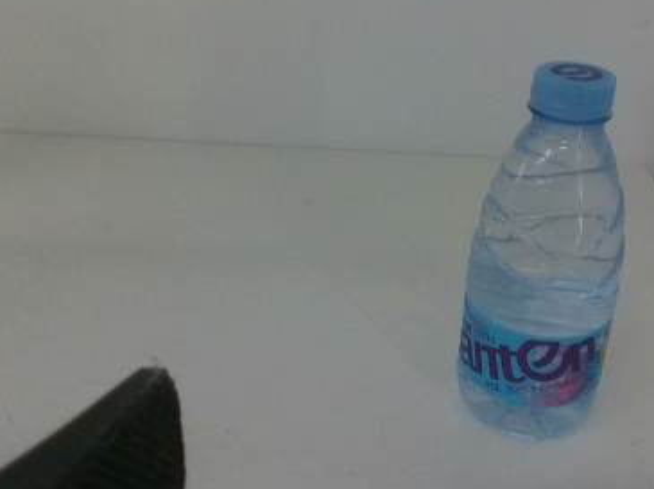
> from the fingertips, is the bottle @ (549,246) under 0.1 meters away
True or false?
False.
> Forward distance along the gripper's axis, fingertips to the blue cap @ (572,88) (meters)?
0.202
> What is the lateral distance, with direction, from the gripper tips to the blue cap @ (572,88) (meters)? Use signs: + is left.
-0.062
